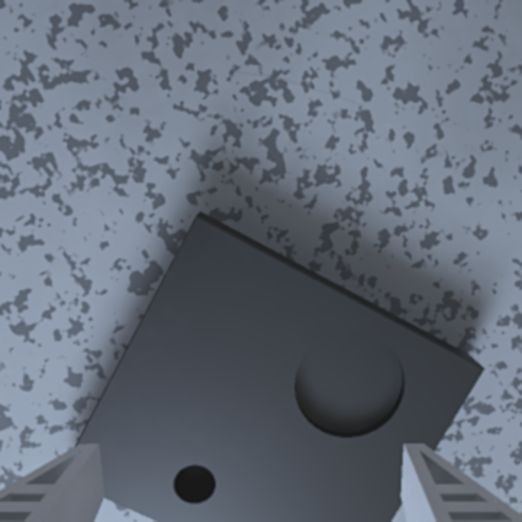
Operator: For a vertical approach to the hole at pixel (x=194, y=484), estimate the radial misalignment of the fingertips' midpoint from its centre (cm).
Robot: 2.9
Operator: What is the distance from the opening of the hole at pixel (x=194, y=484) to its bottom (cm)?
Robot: 1.2
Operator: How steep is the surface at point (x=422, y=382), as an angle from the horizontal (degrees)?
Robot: 0
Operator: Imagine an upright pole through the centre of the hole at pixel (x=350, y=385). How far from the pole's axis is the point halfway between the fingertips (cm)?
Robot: 2.8
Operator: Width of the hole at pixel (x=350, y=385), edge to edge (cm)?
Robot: 3.2
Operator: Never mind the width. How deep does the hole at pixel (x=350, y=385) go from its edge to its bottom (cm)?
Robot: 0.4
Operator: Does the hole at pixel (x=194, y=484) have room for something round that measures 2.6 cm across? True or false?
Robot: False
